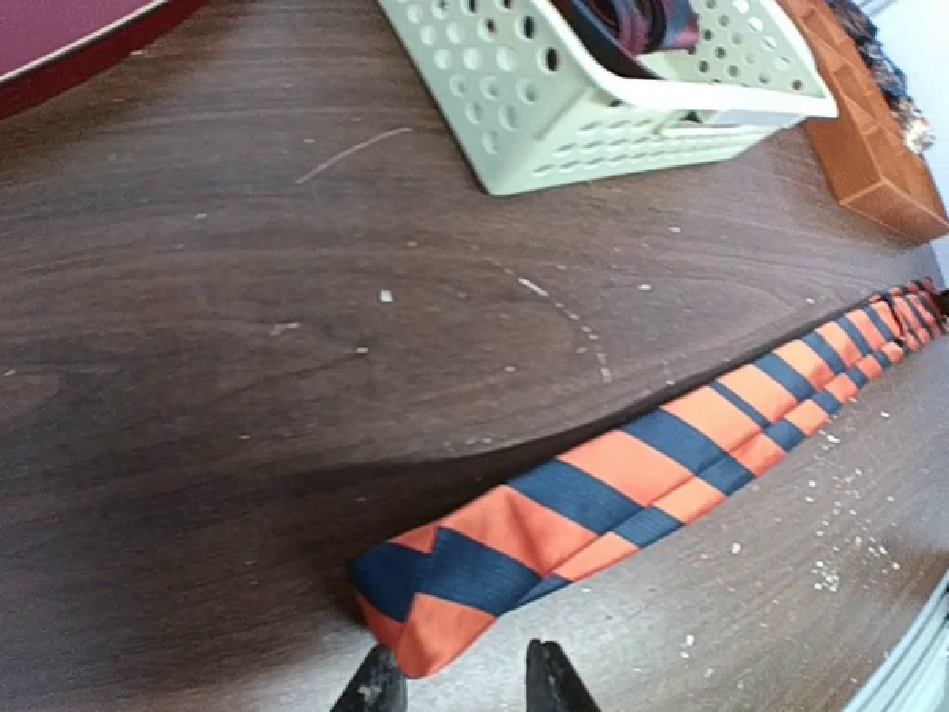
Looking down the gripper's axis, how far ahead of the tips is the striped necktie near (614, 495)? The gripper's remaining advance to be level with the striped necktie near (614, 495) is 92 millimeters.
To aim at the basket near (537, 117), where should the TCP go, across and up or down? To center the basket near (537, 117) on the tool axis, the gripper moves 22 millimeters to the right and 103 millimeters up.
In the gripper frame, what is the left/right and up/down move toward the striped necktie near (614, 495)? The in-plane displacement from the gripper axis to the striped necktie near (614, 495) amounts to 54 millimeters to the right and 26 millimeters down.
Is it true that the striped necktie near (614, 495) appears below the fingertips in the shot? No.
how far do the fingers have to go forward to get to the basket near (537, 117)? In the gripper's forward direction, the gap from the tips to the basket near (537, 117) measures 118 millimeters.
